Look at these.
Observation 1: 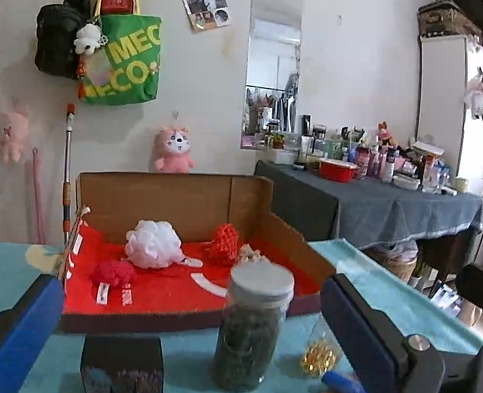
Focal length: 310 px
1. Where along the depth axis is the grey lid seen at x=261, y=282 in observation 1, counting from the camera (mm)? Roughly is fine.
257 millimetres.
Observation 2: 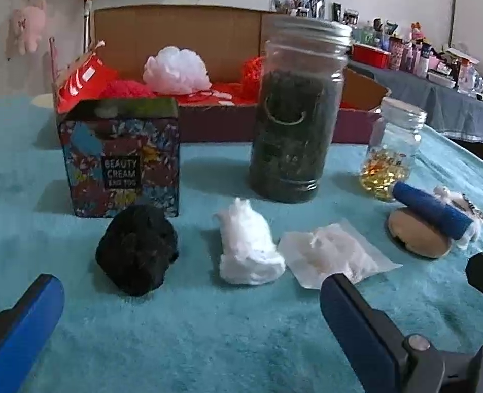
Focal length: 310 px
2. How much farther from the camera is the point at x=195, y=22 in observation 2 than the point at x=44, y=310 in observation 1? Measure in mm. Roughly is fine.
372 millimetres.
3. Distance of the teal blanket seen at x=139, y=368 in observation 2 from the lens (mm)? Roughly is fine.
105 millimetres.
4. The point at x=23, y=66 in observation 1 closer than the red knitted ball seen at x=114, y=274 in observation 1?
No.
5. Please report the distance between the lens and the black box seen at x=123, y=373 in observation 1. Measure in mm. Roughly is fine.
207 millimetres.
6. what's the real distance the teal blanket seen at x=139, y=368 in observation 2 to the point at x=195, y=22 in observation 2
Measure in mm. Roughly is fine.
501 millimetres.
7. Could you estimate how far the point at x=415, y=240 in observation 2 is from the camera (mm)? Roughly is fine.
190 millimetres.
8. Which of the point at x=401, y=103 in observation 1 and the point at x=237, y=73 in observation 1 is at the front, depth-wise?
The point at x=237, y=73 in observation 1.
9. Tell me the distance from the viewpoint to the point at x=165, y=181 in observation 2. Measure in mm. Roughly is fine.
181 millimetres.
